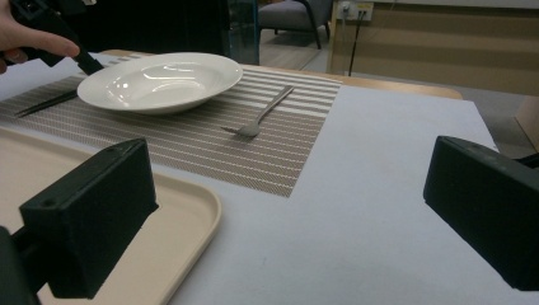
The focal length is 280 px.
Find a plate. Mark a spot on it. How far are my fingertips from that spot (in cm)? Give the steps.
Where the fingertips would meet: pixel (290, 168), depth ≈ 11.2 cm
Plate: pixel (158, 79), depth ≈ 43.3 cm
Forward = object depth - fingertip depth = 43.3 - 11.2 = 32.1 cm
Right of the fingertips ≈ -18.3 cm
Down from the fingertips ≈ -12.1 cm
Distance = √(forward² + right² + down²) = √(32.1² + (-18.3)² + (-12.1)²) = 38.9 cm
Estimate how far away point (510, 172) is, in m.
0.065
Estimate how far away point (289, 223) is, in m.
0.211
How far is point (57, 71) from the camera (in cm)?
50.6
